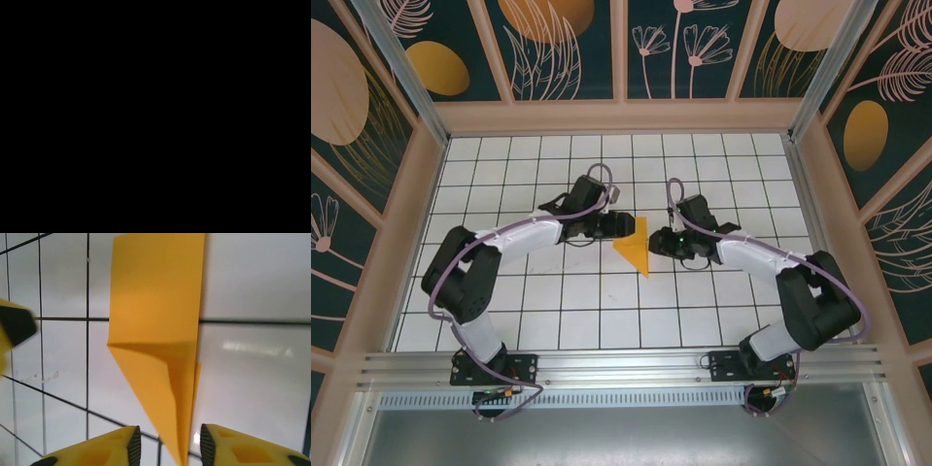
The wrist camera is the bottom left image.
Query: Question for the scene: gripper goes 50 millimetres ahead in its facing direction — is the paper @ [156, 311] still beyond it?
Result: Yes
